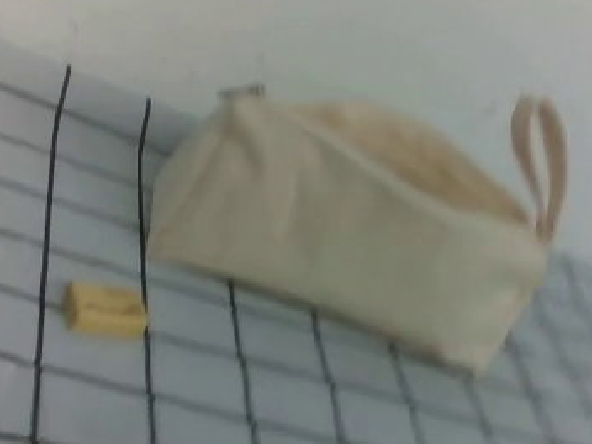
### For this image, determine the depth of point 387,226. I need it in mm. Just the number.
478

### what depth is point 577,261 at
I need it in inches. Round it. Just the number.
31

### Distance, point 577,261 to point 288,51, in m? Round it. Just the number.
0.31

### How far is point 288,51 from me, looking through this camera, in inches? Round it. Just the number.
24

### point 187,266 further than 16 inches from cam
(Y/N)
Y

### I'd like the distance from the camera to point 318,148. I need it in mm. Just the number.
467

